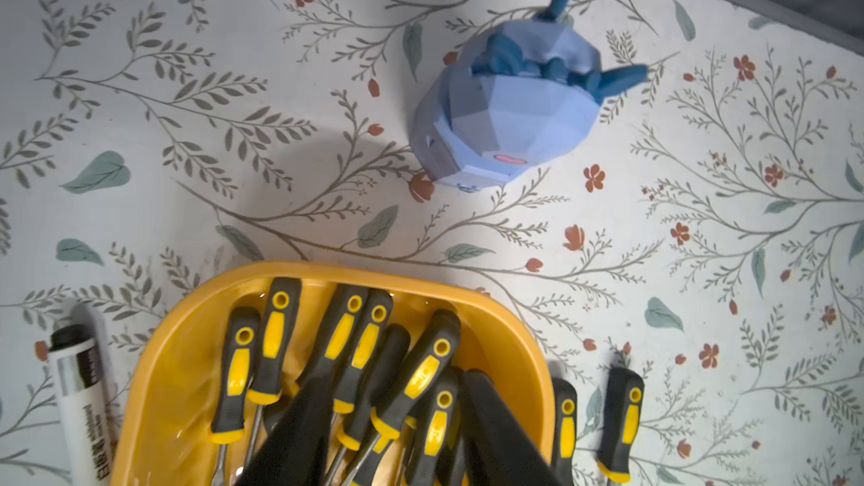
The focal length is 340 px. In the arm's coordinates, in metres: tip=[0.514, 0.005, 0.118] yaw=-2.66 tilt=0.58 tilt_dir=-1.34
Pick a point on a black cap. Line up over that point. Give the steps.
Black cap: pixel (71, 335)
Going straight down, the gripper lands at: (366, 319)
Offset right in the image ≈ -0.141 m
Offset up in the image ≈ -0.003 m
Image right, in the arm's axes = (cos(yaw), sin(yaw)) = (cos(-2.66), sin(-2.66)) = (-0.886, -0.463)
Image up, in the arm's axes = (-sin(yaw), cos(yaw)) = (0.463, -0.886)
Move = offset right × image right + offset up × image up = -0.141 × (-0.886, -0.463) + (-0.003) × (0.463, -0.886) = (0.124, 0.068) m
Target = tip + move = (0.514, 0.005) + (0.124, 0.068) = (0.638, 0.073) m
Distance to move = √(0.124² + 0.068²) = 0.141 m
Lined up before moving (within 0.02 m)? 0.141 ≥ 0.02, so no
